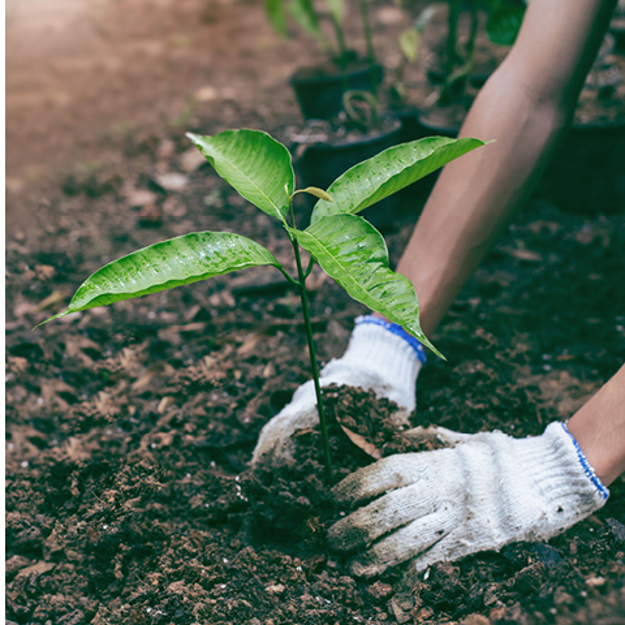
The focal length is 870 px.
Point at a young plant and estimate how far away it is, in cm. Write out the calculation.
Position in the image: (318, 240)
Edges: (44, 322), (482, 142)
Apparent span = √((482 - 44)² + (322 - 142)²) = 474 px
True span ≈ 31.7 cm
Depth = focal length · true span / apparent span = 870 · 31.7 / 474 = 58.2 cm
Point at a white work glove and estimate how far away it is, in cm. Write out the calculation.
Position in the image: (465, 499)
Edges: (330, 530), (593, 470)
Apparent span = √((593 - 330)² + (530 - 470)²) = 270 px
True span ≈ 21.5 cm
Depth = focal length · true span / apparent span = 870 · 21.5 / 270 = 69.3 cm
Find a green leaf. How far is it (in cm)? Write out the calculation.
Position in the image: (169, 268)
Edges: (47, 320), (261, 245)
Apparent span = √((261 - 47)² + (320 - 245)²) = 227 px
True span ≈ 15.0 cm
Depth = focal length · true span / apparent span = 870 · 15.0 / 227 = 57.5 cm
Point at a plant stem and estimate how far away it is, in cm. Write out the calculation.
Position in the image: (314, 362)
Edges: (296, 242), (330, 485)
Apparent span = √((330 - 296)² + (485 - 242)²) = 245 px
True span ≈ 18.4 cm
Depth = focal length · true span / apparent span = 870 · 18.4 / 245 = 65.3 cm
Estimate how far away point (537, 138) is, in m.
0.814
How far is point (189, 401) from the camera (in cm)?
89.4
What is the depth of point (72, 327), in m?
1.018
